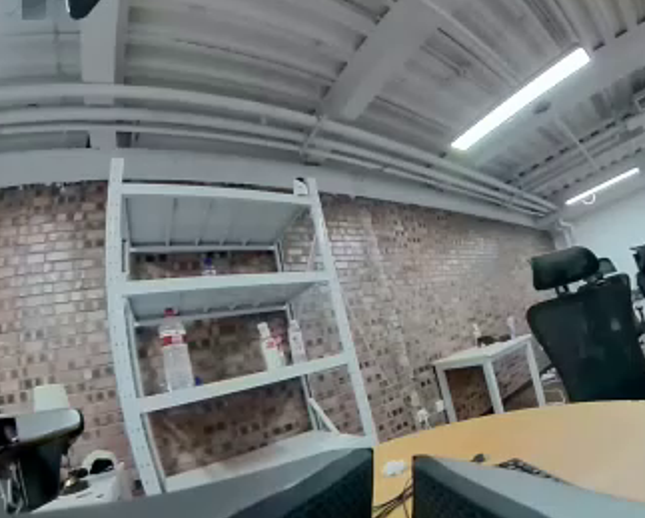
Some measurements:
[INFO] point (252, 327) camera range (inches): 72.6
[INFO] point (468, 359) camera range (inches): 78.3
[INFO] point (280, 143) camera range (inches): 84.7
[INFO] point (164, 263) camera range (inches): 70.3
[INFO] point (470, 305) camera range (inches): 109.2
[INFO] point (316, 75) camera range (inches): 83.0
